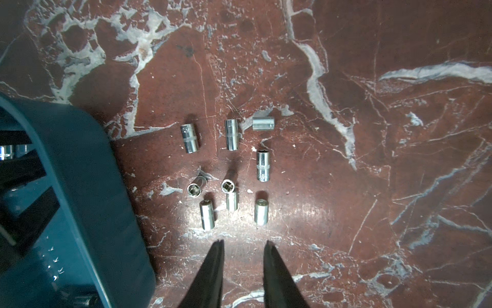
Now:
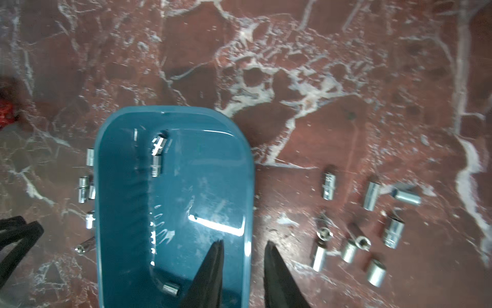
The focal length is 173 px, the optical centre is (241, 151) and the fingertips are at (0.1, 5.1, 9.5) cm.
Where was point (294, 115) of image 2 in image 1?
[134, 70]
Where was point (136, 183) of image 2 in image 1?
out of view
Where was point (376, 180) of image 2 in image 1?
[236, 116]
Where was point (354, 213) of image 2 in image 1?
[228, 159]
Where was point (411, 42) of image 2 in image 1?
out of view
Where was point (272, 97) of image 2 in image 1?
[103, 56]
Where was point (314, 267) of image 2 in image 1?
[205, 227]
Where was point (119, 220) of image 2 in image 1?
out of view
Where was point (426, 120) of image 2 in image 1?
[261, 32]
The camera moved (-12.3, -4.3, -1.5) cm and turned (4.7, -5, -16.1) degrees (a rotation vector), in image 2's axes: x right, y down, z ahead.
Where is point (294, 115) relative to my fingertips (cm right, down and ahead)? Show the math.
In image 1: (134, 70)
Lens distortion: small
Without the rotation = (134, 70) rotated by (-4.7, 5, 16.1) degrees = (179, 67)
Disparity in x = 179 − 294 = -115 px
Pixels from centre = 179 − 241 = -62 px
Depth = (focal length × move right − pixels from centre × move ahead) ÷ disparity = (173 × (-12.3) − (-62) × (-1.5)) ÷ (-115) = (-2127.9 − 93) ÷ (-115) = -2220.9 ÷ (-115) = 19.3 cm
Right of the camera ≈ 5.9 cm
Down from the camera ≈ -3.8 cm
Offset = (right, down, depth) − fingertips = (5.9, -3.8, 19.3) − (0.1, 5.1, 9.5) = (5.8, -8.9, 9.8) cm
Between the fingers? no
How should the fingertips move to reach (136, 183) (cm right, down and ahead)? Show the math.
In image 1: out of view, so can't triangulate
Estimated depth ≈ 21.8 cm
Right of the camera ≈ -13.3 cm
Down from the camera ≈ 3.8 cm
Offset = (right, down, depth) − fingertips = (-13.3, 3.8, 21.8) − (0.1, 5.1, 9.5) = (-13.4, -1.3, 12.3) cm
Between the fingers? no
